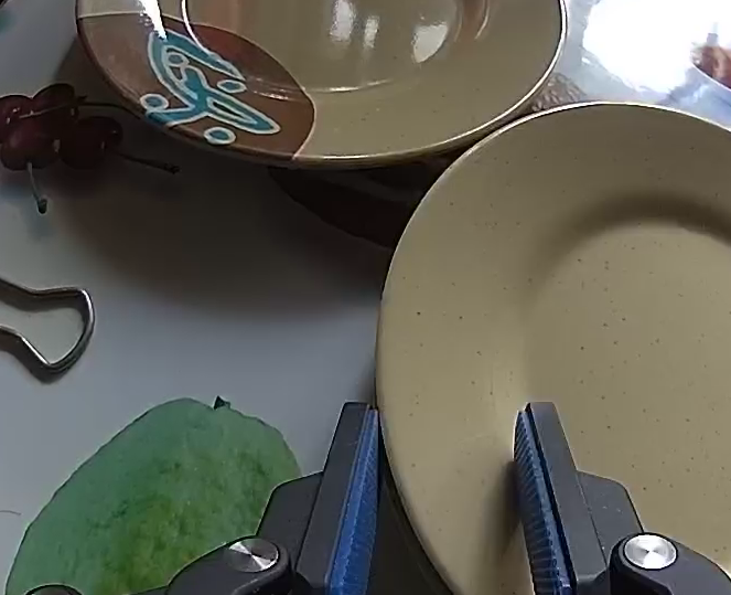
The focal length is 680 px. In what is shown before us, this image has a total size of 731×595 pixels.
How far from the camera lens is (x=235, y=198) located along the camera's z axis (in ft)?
0.556

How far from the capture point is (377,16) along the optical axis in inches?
7.62

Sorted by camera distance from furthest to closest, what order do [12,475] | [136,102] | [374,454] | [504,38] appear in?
[504,38], [136,102], [12,475], [374,454]

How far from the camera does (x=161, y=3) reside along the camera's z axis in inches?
7.15

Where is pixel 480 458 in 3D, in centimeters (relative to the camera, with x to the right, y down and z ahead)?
(2.1, 3.0, 12.3)

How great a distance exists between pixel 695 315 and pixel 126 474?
13.6 cm

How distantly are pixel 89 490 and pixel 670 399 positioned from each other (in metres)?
0.130

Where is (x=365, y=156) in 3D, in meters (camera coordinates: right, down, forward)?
(0.000, -0.032, 0.154)

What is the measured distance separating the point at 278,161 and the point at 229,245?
0.083 ft

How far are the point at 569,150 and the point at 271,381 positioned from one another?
3.41 inches

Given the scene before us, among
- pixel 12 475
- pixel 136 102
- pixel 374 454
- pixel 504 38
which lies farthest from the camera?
pixel 504 38

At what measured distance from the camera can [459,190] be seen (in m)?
0.141

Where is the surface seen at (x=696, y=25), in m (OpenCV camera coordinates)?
(0.126, -0.104, 0.224)

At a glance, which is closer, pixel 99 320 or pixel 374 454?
pixel 374 454

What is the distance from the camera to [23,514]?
12.9 centimetres

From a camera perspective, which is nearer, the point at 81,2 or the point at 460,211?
the point at 460,211

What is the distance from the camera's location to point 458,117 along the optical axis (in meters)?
0.165

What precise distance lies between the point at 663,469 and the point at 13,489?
14.2 centimetres

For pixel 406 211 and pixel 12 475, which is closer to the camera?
pixel 12 475

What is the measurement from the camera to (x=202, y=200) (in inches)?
6.62

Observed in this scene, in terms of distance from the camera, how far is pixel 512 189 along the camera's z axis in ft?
0.476

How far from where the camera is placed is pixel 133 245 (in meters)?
0.161
